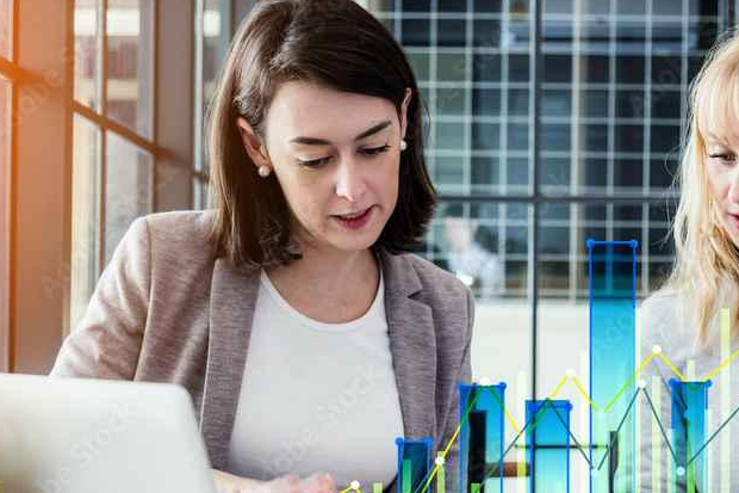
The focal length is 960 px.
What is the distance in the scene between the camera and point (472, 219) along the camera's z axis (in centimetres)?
401

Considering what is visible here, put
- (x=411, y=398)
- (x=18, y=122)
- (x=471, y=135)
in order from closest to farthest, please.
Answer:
(x=411, y=398), (x=18, y=122), (x=471, y=135)

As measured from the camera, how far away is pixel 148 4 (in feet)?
9.56

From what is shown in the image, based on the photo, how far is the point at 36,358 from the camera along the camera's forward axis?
79.0 inches

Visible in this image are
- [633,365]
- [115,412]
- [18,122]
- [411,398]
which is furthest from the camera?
[18,122]

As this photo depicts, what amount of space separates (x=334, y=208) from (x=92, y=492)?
2.40ft

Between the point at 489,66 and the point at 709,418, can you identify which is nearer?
the point at 709,418

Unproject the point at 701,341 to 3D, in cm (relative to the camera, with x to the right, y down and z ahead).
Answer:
(56, 16, 162)

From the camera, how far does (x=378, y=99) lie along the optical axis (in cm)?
149

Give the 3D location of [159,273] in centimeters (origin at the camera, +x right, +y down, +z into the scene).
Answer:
(-34, 4, 154)

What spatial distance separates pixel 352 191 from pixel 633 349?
47cm

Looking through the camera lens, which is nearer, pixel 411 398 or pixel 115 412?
pixel 115 412

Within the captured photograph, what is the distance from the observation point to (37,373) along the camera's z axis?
201 cm

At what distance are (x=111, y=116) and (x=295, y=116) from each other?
3.88 feet

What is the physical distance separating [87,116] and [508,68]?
7.43ft

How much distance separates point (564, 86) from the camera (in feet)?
13.5

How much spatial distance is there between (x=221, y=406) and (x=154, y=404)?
746mm

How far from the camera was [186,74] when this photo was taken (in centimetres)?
316

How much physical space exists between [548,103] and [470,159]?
0.42 meters

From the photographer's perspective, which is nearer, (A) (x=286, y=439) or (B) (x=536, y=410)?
(B) (x=536, y=410)

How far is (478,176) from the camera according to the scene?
3.99 m

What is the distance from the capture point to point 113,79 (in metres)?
2.52

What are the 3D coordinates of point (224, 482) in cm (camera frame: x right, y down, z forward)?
(-18, 29, 116)
